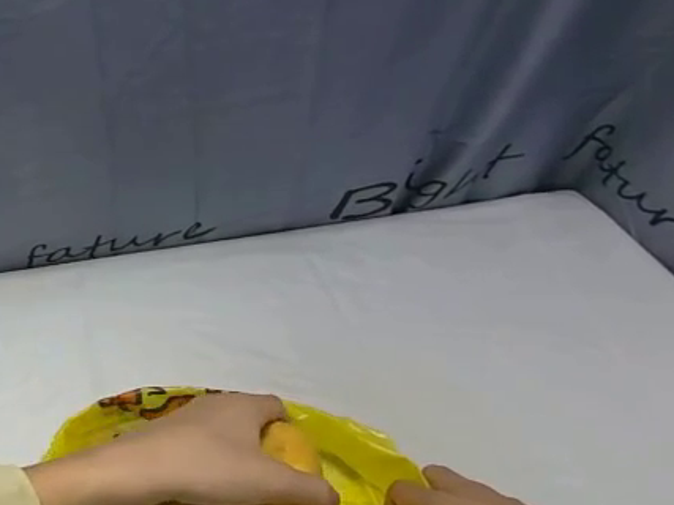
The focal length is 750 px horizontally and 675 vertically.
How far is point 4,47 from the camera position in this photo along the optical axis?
47.0cm

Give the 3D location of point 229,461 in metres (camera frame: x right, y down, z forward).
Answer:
(-0.055, 0.123, 0.412)

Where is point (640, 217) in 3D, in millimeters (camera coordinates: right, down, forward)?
(263, -39, 827)

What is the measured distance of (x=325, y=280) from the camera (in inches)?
29.92

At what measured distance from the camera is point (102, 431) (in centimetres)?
52.4

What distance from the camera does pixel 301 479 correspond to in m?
0.44

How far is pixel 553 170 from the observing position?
0.90 metres

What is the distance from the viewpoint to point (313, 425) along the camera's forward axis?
56.7cm

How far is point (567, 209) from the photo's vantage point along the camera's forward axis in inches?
34.58

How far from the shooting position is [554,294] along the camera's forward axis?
30.85 inches

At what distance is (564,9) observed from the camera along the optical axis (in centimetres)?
69.6

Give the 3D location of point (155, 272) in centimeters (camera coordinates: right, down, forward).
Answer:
(-17.1, 2.4, 72.9)

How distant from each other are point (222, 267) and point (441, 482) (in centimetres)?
30.6
